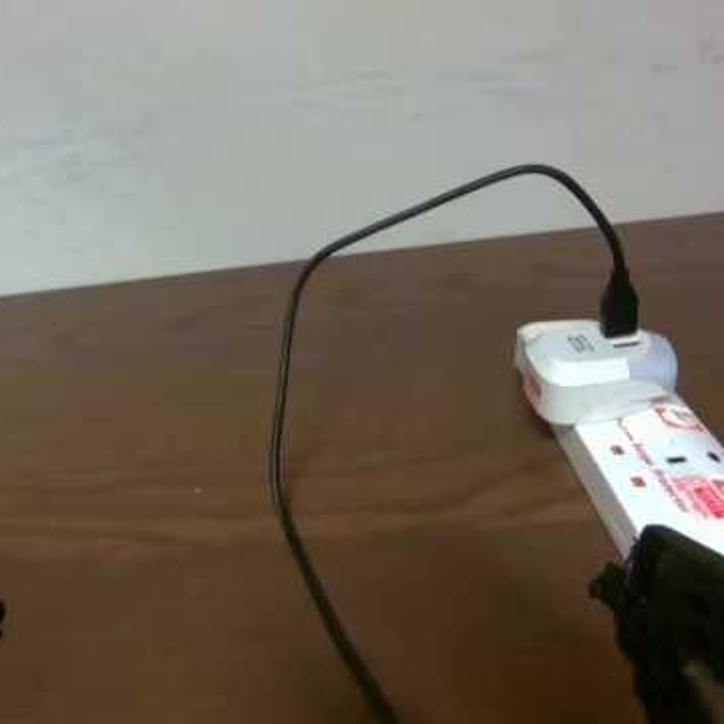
(1) Estimate the left/right move needed to align the gripper with the black plug located at column 620, row 302. A rough figure will do. Answer in a sentence.
Solution: Measured sideways from the fingers, the position of the black plug located at column 620, row 302 is 17 cm right.
(2) does the tool need to go right to center on the white adapter block located at column 660, row 473
Solution: Yes.
(3) Along the tool's pointing axis, how far past the tip is the white adapter block located at column 660, row 473? A rough figure will do. Answer in a sentence.
Solution: The axial distance from the jaws to the white adapter block located at column 660, row 473 is 18 cm.
(4) Is the gripper going to be short of the black plug located at column 620, row 302 even after moving 10 cm in the direction it points?
Solution: Yes.
